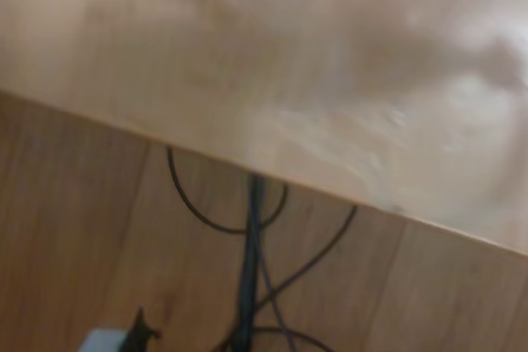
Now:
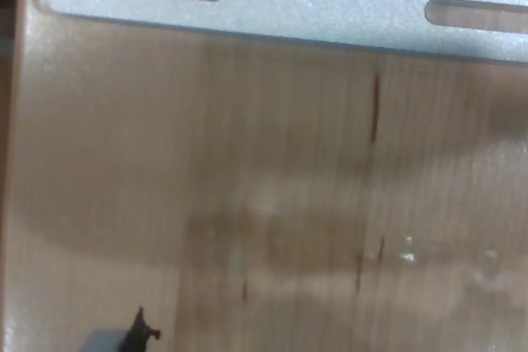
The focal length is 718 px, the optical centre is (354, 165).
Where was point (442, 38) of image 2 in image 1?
out of view
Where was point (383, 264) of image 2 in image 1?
[227, 16]
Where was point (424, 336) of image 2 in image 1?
[246, 66]
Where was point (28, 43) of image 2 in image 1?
out of view
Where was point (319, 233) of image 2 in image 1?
out of view
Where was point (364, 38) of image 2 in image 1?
out of view
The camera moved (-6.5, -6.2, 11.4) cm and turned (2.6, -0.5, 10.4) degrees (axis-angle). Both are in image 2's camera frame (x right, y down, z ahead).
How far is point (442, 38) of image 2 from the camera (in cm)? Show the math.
Same point in image 1: out of view, so can't triangulate
Estimated depth ≈ 17.1 cm
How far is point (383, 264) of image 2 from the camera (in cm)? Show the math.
Same point in image 1: (227, 16)
Lens distortion: small
With the camera's turn undone = (227, 16) rotated by (-2.6, 0.5, -10.4) degrees = (213, 74)
Disparity in y = 74 - 264 = -190 px
Pixels from centre = 74 - 165 = -91 px
Depth = (focal length · move down - pixels from centre · move ahead) / disparity = (718 · (-6.2) - (-91) · 11.4) / (-190) = (-4451.6 - (-1037.4)) / (-190) = -3414.2 / (-190) = 18.0 cm
